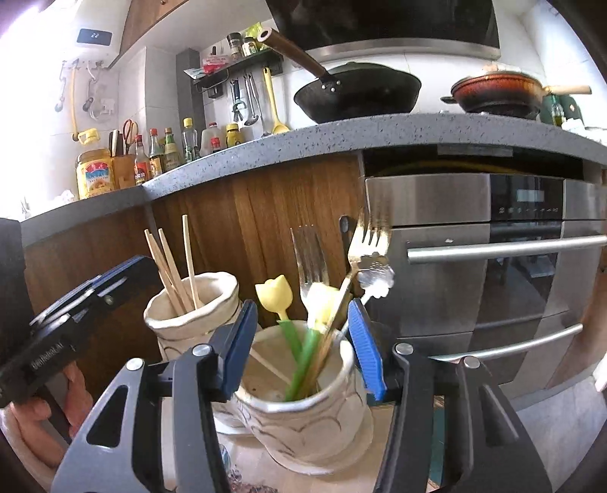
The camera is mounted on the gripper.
(1) Pick the nearer of pixel (264,54) and pixel (378,248).
Solution: pixel (378,248)
(2) Tell which is farther away: pixel (448,201) or pixel (448,74).
Solution: pixel (448,74)
(3) Estimate the distance between the camera and pixel (300,52). No need to be exact.
Solution: 30cm
(4) Say the depth of pixel (341,159). No need to be exact.
Solution: 31cm
